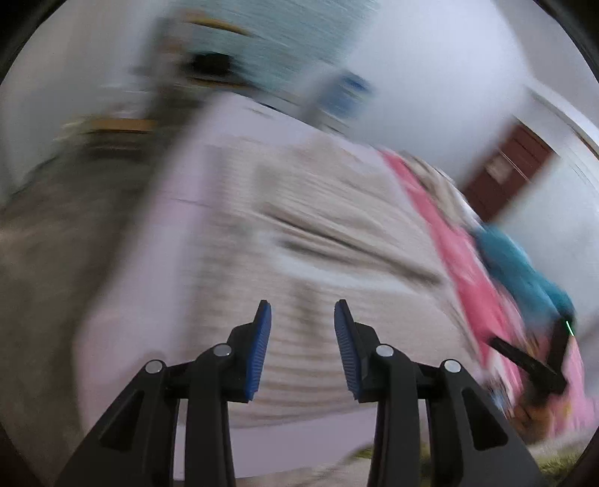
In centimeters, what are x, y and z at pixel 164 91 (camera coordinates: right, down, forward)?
(-82.9, -98.6, 96.6)

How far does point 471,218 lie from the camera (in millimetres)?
905

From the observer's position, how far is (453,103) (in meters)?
1.550

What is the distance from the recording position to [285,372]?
182 mm

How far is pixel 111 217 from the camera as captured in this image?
2.036 ft

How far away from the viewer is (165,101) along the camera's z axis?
41.49 inches

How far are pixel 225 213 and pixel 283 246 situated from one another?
80mm

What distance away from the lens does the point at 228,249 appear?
9.32 inches

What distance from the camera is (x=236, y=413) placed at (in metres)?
0.153

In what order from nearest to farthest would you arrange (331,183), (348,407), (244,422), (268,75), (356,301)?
1. (244,422)
2. (348,407)
3. (356,301)
4. (331,183)
5. (268,75)

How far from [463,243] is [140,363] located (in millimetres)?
910

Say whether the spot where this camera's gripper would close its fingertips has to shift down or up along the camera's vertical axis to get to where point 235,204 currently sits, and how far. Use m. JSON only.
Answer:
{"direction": "up", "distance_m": 0.095}

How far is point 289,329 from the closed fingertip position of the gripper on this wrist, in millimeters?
84

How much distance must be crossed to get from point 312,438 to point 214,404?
17.6cm

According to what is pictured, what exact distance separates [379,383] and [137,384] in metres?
0.083

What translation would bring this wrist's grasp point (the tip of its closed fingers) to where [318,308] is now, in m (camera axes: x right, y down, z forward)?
(0.019, 0.023, 0.102)

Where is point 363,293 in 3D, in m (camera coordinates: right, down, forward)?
(0.083, 0.053, 0.290)

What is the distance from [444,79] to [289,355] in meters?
2.461

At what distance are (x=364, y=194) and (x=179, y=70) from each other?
1.133 m

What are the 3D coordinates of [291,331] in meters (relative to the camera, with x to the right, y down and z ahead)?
(-0.008, 0.073, 0.205)

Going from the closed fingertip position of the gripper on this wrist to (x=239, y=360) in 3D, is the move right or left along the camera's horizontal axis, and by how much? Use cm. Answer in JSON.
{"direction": "left", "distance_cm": 2.2}

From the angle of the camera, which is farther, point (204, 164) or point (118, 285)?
point (204, 164)

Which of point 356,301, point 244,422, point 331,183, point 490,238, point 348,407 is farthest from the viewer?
point 490,238

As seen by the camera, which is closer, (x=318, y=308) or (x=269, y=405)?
(x=269, y=405)

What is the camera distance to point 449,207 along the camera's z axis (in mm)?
680

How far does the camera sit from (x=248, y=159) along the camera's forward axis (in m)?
0.346

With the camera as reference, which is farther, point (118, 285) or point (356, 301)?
point (356, 301)
